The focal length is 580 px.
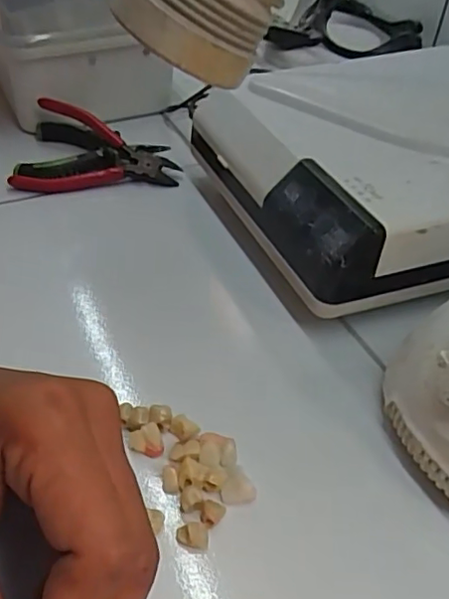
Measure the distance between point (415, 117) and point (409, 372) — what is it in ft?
0.544

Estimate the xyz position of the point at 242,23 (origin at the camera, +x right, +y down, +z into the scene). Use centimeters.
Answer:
(0.5, -10.4, 22.8)

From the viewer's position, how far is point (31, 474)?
163 millimetres

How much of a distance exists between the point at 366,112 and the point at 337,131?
0.019 meters

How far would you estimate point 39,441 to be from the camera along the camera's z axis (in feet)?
0.543

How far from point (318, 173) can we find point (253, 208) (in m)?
0.044

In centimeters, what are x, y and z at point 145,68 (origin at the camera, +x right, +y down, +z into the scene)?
(-7.0, -19.4, 49.3)

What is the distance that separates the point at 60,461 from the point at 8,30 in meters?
0.378

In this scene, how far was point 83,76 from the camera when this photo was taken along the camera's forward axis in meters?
0.467

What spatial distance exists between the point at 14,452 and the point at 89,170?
0.303 meters

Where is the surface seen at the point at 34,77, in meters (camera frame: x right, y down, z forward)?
(-0.150, -0.172, 0.443)

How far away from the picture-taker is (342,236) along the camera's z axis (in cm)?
29.8

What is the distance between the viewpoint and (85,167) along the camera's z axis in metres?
0.432

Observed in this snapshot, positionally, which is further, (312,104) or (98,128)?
(98,128)

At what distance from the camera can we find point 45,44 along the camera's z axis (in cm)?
43.7

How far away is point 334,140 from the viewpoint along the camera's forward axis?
0.369 m

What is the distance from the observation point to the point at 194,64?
22.7cm

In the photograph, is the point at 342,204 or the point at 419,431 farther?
the point at 342,204

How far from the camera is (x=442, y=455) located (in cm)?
24.6

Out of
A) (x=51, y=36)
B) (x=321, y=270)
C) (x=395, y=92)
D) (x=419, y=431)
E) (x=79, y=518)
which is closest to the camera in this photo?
(x=79, y=518)

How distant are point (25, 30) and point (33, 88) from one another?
0.041 metres

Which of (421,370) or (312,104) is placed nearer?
(421,370)

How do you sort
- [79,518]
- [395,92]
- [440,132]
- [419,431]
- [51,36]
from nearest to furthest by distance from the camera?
[79,518], [419,431], [440,132], [395,92], [51,36]
